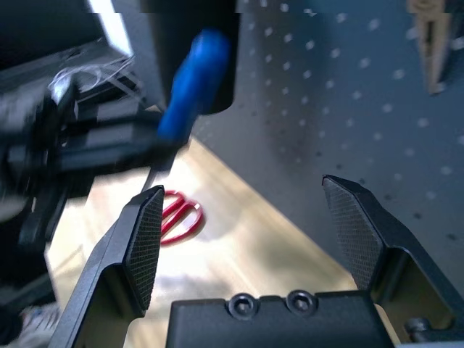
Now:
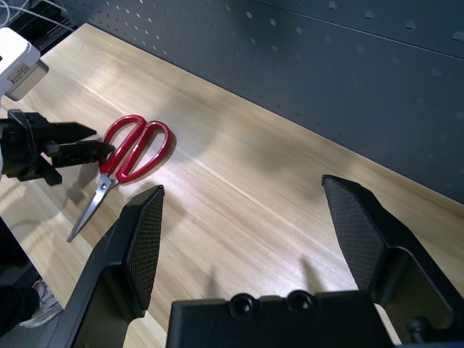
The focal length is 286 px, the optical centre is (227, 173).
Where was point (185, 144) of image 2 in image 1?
[209, 226]
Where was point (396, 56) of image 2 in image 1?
hidden
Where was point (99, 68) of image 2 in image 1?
hidden
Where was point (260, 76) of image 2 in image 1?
[281, 190]
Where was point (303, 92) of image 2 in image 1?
[311, 213]
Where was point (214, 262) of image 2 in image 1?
hidden
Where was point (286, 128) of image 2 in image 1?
[293, 234]
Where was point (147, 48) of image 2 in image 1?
[198, 139]
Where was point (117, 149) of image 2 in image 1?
hidden
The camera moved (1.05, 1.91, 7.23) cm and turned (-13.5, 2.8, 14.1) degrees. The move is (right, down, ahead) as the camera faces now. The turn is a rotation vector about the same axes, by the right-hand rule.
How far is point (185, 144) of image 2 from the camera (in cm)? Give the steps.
In image 1: (209, 226)
Lens distortion: small
Without the rotation = (209, 226) rotated by (13.5, -2.8, -14.1) degrees = (201, 163)
Disparity in y = 163 − 144 = 19 px
Pixels from centre = 163 − 173 = -10 px
Depth = (focal length × move down − pixels from centre × move ahead) ÷ disparity = (286 × 1.91 − (-10) × 7.23) ÷ 19 = (546.26 − (-72.3)) ÷ 19 = 618.56 ÷ 19 = 32.6 cm
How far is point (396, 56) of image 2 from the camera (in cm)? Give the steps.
In image 1: hidden, so can't triangulate
Estimated depth ≈ 17.1 cm
